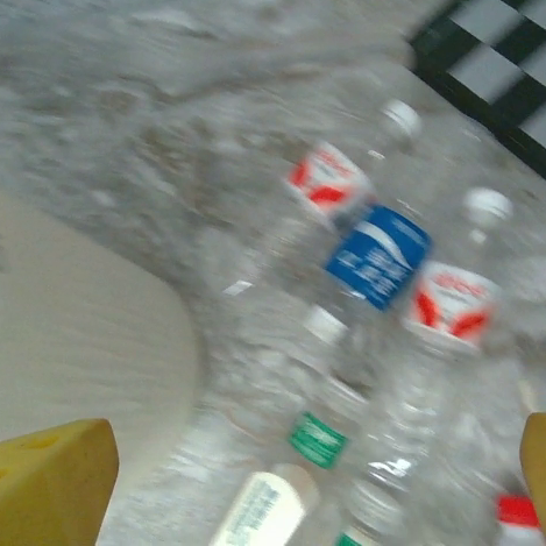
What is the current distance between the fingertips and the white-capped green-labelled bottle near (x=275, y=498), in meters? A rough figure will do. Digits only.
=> 0.26
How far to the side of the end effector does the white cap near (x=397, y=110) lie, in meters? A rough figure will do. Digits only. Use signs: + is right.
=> 0.07
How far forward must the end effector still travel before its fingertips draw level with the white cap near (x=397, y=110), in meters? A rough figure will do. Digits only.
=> 0.34
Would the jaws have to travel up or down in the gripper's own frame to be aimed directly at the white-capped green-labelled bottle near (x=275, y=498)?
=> down
